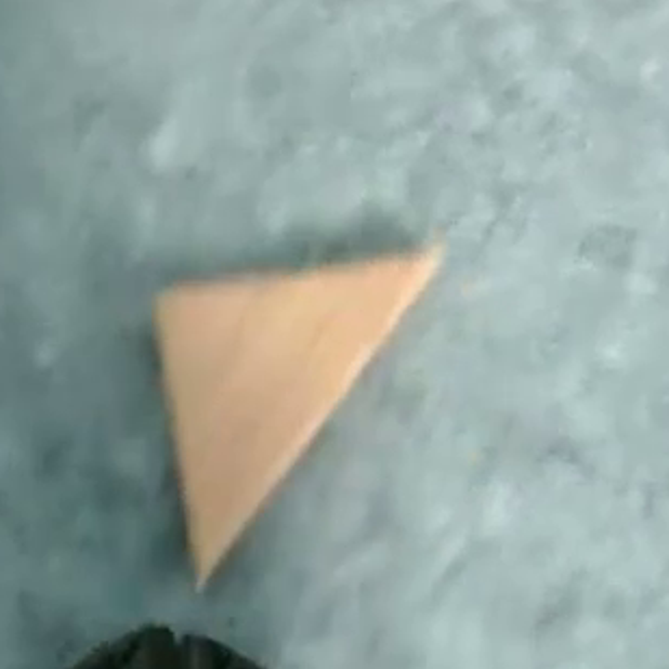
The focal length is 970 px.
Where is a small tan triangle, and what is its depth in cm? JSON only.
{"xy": [263, 353], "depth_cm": 12.1}
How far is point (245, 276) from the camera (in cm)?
12.2
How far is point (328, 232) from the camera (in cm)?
12.3
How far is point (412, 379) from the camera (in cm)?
12.3
